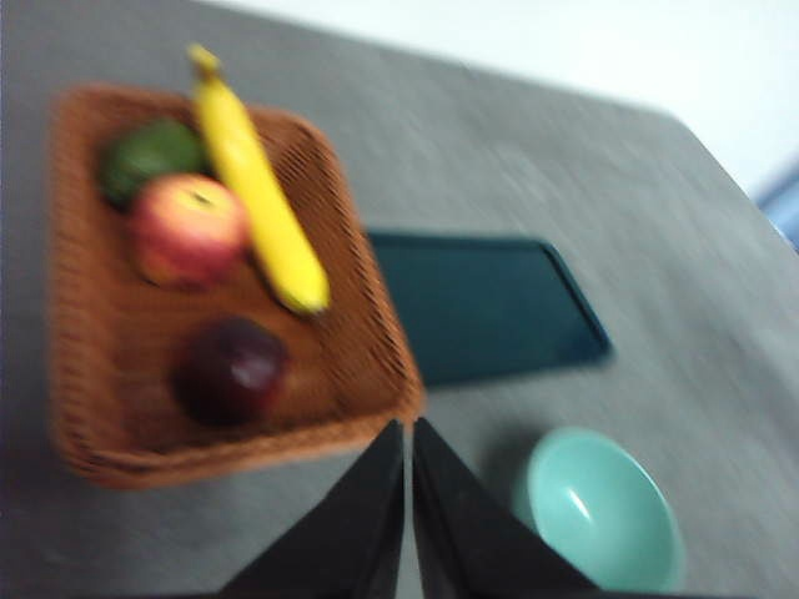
How long is a straight line from the fingertips to the brown wicker basket located at [375, 374]? roughly 25.2 centimeters
Tell me how far into the scene the flat dark tray located at [480, 307] sits, measured from the camera. roughly 52.2 centimeters
Does the green fruit located at [151, 151] lie closer than 50 centimeters to the tips of the claw? yes
What forward distance along the tool axis separates the fingertips from the plum located at [231, 370]? roughly 16.7 centimeters
Robot: what's my move to the yellow banana located at [256, 186] in my own frame, on all axes? left by 11.0 centimeters, then up by 0.5 centimeters, then forward by 30.5 centimeters
The red-orange fruit located at [186, 228]: nearer than 16 centimeters to the end effector's fingertips? no
Work out how far left or right the flat dark tray located at [480, 307] is from the claw. right by 6.4 centimeters
